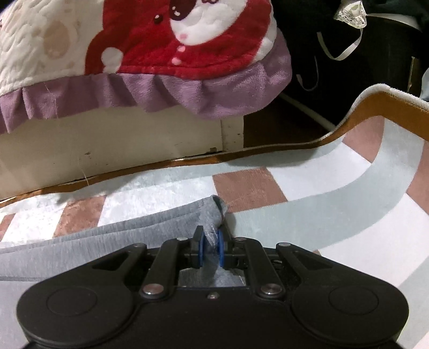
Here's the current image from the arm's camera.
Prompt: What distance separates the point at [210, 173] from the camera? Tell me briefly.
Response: The camera is 24.3 centimeters from the point at [210, 173].

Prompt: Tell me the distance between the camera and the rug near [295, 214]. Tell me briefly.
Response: It's about 17.9 centimeters away.

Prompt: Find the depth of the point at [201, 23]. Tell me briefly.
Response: I'd say 14.1 centimeters.

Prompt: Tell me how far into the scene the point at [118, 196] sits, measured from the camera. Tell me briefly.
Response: I'd say 22.3 centimeters.

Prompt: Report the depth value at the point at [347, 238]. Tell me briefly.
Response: 14.6 centimeters from the camera.

